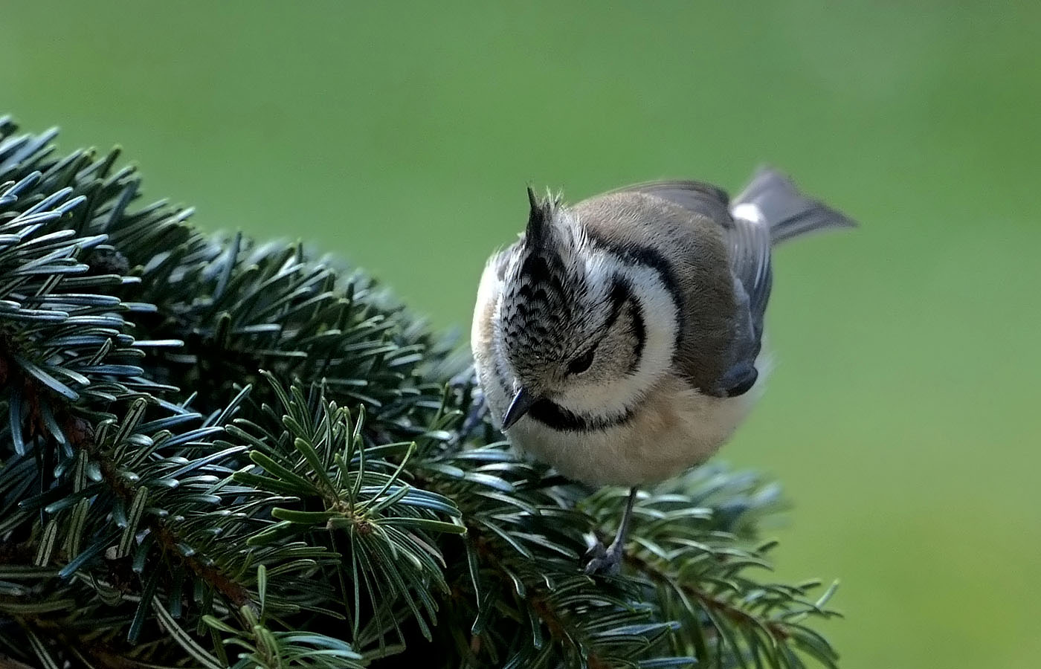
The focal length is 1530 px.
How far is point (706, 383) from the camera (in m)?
0.306
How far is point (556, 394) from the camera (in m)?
0.284
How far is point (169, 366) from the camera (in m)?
0.243
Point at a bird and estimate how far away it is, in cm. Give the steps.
Position in the image: (633, 329)
Opposite edges: (523, 450), (773, 169)
Span in the image = √((773 − 523)² + (450 − 169)²) = 376 px
Real span ≈ 7.2 cm
Distance from the camera = focal length × real span ÷ span in the image = 1530 × 7.2 ÷ 376 = 29.3 cm
